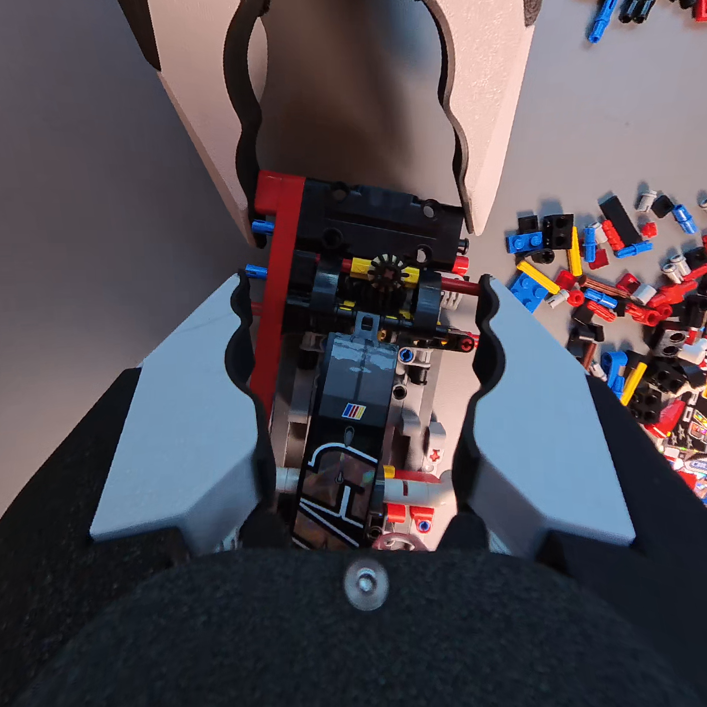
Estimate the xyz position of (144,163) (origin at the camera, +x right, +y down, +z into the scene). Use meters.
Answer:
(-0.091, -0.083, 0.165)

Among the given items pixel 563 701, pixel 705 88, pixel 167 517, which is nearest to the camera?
pixel 563 701

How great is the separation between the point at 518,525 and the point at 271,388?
94mm

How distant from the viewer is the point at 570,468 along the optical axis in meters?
0.07

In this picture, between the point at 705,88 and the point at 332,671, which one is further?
the point at 705,88

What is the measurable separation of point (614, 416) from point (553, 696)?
0.05 meters

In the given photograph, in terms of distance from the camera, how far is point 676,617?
0.05 meters

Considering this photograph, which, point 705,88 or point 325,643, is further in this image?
point 705,88

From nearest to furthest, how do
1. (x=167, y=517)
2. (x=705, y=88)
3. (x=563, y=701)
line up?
1. (x=563, y=701)
2. (x=167, y=517)
3. (x=705, y=88)

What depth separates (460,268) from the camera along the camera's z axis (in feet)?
0.46

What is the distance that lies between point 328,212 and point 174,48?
2.40 inches

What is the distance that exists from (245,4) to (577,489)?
132 millimetres

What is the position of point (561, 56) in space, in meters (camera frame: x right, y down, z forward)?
(0.093, -0.134, 0.157)

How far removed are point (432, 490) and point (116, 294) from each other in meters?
0.16

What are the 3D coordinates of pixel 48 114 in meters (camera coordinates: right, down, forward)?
(-0.128, -0.101, 0.159)

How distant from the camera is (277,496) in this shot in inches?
5.24

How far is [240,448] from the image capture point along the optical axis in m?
0.07

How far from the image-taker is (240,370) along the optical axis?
99mm

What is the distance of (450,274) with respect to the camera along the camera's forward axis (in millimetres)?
141

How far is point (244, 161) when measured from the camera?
0.12 meters

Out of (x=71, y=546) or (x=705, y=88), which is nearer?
(x=71, y=546)

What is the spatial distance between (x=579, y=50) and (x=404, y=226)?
0.414ft

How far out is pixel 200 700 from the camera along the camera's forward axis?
46mm
